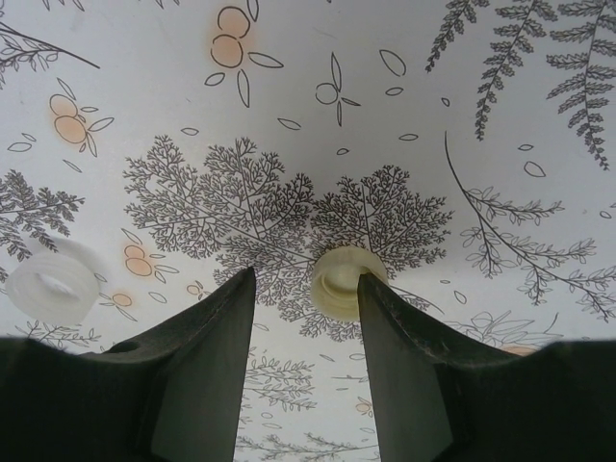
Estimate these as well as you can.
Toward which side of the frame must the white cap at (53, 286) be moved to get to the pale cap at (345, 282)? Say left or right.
right
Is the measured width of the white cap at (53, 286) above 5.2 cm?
no
